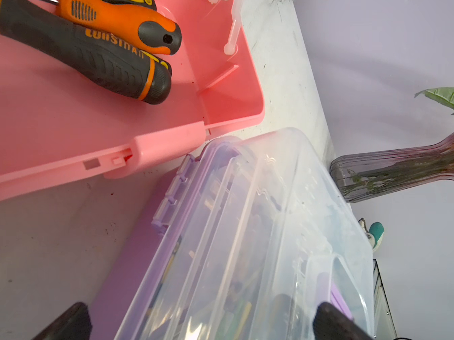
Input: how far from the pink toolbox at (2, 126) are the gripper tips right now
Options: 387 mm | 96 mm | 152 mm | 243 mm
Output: 152 mm
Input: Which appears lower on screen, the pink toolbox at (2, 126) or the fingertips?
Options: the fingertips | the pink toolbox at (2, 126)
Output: the fingertips
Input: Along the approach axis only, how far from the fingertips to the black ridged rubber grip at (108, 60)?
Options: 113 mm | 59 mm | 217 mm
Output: 113 mm
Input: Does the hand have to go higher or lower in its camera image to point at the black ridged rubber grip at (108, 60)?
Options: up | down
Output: up
